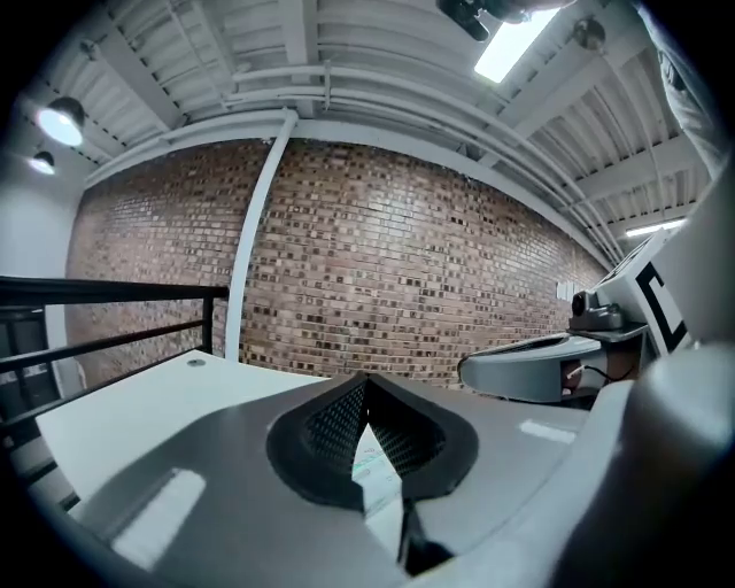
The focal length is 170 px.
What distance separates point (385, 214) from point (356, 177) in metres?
0.388

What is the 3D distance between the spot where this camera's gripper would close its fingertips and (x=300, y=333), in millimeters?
1197

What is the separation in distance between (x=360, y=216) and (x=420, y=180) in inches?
25.49

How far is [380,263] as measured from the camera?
4.115 feet

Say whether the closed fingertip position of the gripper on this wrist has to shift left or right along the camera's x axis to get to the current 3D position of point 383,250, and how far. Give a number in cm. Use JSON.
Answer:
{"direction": "right", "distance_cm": 9.8}

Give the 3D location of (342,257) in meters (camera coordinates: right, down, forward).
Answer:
(-0.184, -0.248, 1.218)

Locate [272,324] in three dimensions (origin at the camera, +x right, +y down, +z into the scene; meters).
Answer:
(-0.688, 0.230, 1.145)

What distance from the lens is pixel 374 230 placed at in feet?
4.102

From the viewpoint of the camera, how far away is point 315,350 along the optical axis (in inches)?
46.72

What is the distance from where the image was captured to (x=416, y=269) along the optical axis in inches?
50.81

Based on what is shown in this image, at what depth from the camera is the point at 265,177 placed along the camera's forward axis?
0.985 meters

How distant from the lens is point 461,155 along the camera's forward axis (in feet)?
4.491

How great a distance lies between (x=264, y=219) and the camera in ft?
3.724

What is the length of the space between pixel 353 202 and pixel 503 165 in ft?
6.199

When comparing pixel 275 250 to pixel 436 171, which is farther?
pixel 436 171

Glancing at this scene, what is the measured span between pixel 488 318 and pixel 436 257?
75.1cm

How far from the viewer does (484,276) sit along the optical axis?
1379mm

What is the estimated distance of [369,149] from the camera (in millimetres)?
1249

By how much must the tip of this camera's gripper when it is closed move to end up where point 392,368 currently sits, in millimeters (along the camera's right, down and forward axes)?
(172, 526, 1150)

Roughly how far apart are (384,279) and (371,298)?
163mm

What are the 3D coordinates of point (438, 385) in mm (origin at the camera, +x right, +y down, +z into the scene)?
(587, 787, 1311)

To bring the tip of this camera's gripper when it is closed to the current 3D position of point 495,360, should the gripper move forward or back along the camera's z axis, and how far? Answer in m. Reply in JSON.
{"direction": "back", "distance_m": 0.020}

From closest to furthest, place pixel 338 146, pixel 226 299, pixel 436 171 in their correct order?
1. pixel 226 299
2. pixel 338 146
3. pixel 436 171

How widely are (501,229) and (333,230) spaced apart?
1.592m

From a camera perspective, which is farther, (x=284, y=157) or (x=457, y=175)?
(x=457, y=175)

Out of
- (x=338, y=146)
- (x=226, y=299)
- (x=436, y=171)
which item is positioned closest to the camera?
(x=226, y=299)

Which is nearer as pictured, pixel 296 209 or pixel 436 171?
pixel 296 209
